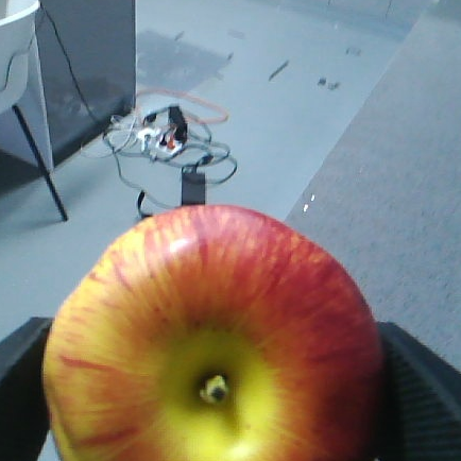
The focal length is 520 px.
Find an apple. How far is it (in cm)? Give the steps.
Position in the image: (212, 355)
Edge pixels: (46, 351), (381, 351)
Size in the image = 381 - 46 = 335 px
Real size ≈ 6.6 cm
Distance from the camera = focal length · real size / size in the image = 520 · 6.6 / 335 = 10.2 cm
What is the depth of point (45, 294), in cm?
171.8
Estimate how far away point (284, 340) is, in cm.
10.0
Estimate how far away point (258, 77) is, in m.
3.002
